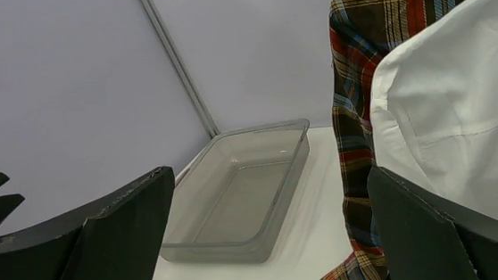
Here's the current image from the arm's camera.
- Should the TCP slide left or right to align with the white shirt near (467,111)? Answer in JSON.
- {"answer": "right"}
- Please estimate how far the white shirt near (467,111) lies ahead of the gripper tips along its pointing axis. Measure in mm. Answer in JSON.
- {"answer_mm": 126}
